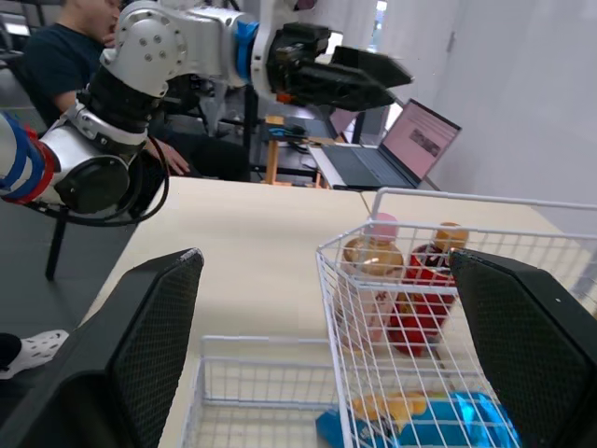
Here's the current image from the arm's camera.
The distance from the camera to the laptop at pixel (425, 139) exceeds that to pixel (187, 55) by eighty-one centimetres.
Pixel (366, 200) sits seventy-one centimetres from the camera.
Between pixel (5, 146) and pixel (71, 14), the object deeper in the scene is pixel (71, 14).
